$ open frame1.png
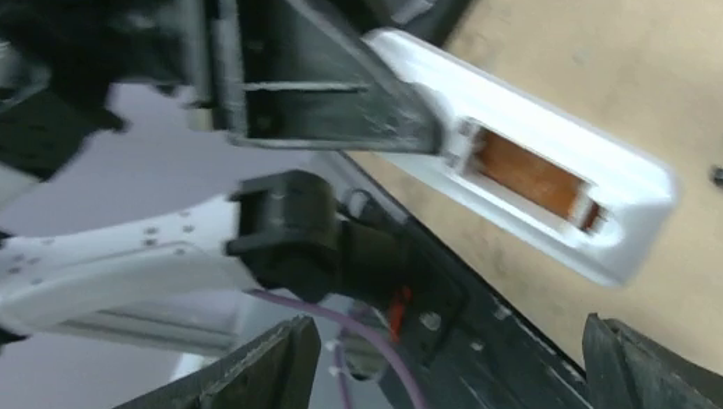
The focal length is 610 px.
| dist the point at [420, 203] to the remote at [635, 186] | 0.370m |
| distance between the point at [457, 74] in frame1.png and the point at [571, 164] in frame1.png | 0.053m |
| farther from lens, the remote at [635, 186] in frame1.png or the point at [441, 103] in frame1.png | The point at [441, 103] in frame1.png |
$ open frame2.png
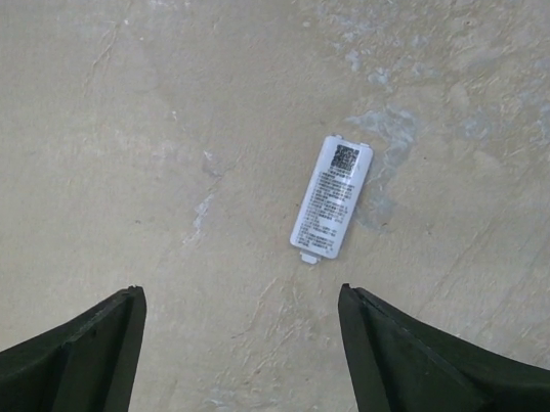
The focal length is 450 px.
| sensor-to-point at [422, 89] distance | 0.209m |
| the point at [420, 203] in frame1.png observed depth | 0.555m |
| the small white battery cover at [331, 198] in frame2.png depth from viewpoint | 0.215m |
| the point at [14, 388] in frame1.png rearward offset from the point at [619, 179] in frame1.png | 0.621m |
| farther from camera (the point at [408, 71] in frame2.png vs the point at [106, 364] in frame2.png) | The point at [408, 71] in frame2.png |
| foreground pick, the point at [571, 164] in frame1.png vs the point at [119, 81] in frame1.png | The point at [571, 164] in frame1.png |
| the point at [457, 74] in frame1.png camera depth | 0.217m |
